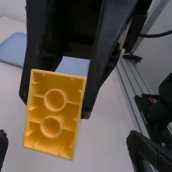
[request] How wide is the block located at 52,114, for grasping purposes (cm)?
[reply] 3.1cm.
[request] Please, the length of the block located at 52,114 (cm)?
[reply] 4.7cm.
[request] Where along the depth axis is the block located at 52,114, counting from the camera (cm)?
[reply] 8.2cm.
